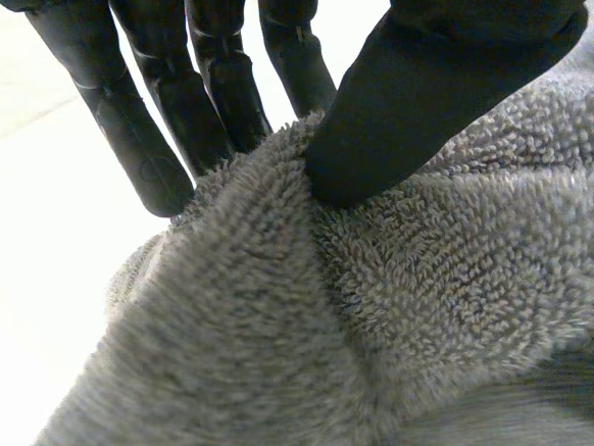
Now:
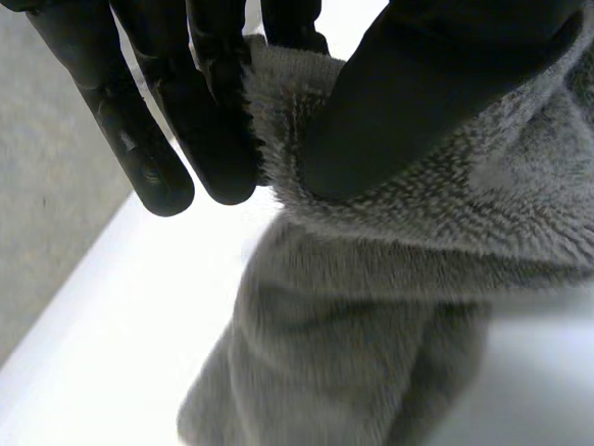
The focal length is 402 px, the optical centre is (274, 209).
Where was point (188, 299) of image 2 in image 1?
out of view
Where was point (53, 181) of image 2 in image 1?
out of view
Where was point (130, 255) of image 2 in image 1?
out of view
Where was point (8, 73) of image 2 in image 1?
out of view
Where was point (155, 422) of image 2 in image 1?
out of view
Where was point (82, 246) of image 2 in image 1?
out of view
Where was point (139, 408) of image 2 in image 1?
out of view
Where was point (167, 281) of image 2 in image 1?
out of view
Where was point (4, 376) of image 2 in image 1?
out of view
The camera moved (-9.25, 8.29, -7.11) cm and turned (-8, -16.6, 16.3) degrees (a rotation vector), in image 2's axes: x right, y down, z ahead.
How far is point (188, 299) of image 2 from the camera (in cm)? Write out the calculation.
In image 1: out of view, so can't triangulate
Estimated depth: about 36.6 cm
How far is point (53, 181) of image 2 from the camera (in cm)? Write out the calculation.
In image 1: out of view, so can't triangulate
Estimated depth: about 62.7 cm
